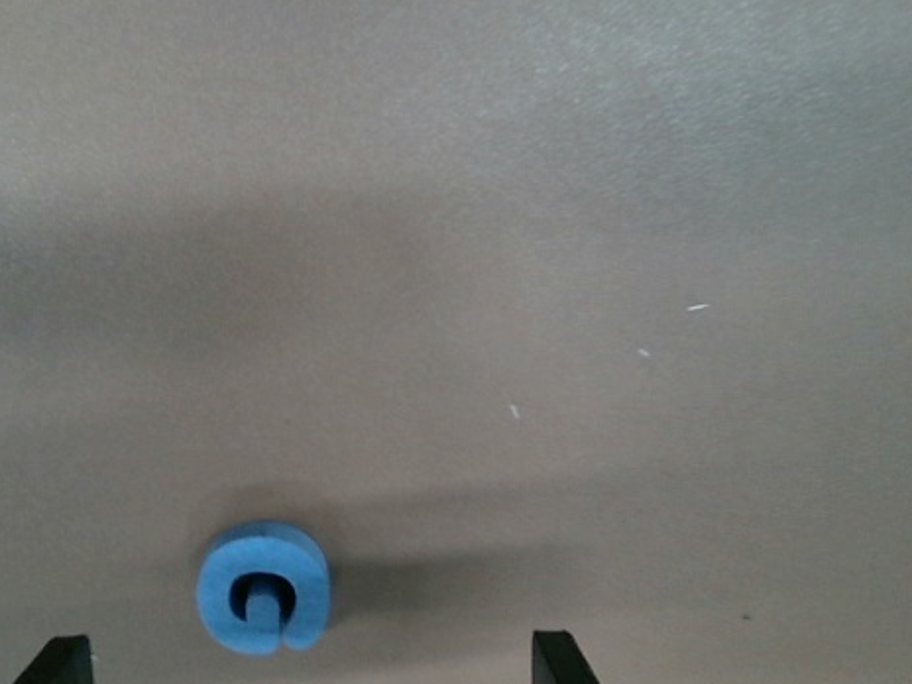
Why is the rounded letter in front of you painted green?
The rounded letter is actually blue, not green.
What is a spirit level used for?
A spirit level is used to check whether a surface is perfectly horizontal or vertical.
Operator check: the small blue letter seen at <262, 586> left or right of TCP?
left
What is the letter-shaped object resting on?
a plain greyish-brown surface
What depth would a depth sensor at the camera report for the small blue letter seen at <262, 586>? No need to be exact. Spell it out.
seven inches
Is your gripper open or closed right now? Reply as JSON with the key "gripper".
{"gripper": "open"}
